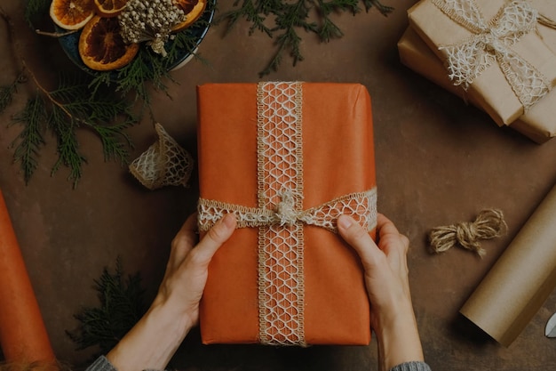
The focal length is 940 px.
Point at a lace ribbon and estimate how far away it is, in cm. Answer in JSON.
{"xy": [283, 213], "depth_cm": 94.6}
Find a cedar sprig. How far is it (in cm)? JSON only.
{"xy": [67, 125], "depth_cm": 117.1}
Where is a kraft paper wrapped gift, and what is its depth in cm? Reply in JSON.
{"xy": [286, 211], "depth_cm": 94.7}
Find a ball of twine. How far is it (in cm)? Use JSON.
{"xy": [469, 232], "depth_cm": 111.2}
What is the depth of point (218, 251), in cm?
98.3
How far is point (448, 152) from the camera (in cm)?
113.7
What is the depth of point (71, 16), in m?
1.075
